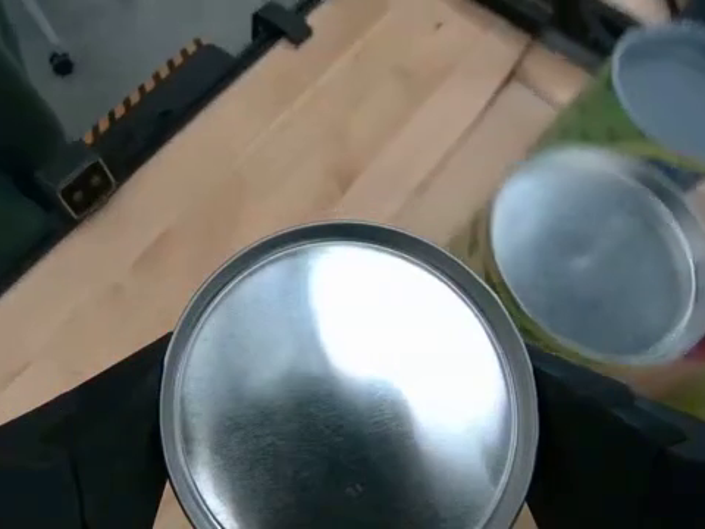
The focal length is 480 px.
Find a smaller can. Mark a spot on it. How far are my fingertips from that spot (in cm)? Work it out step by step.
Where the fingertips would meet: at (338, 348), depth: about 10.9 cm
Smaller can: at (588, 247), depth: about 14.2 cm
Ahead = object depth - fingertip depth = 14.2 - 10.9 = 3.3 cm
Right of the fingertips: about 7.8 cm
Down from the fingertips: about -2.4 cm
Distance = sqrt(ahead^2 + right^2 + down^2) = sqrt(3.3^2 + 7.8^2 + (-2.4)^2) = 8.8 cm
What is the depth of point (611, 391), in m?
0.076
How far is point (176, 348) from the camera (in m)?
0.092
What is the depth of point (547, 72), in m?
0.477
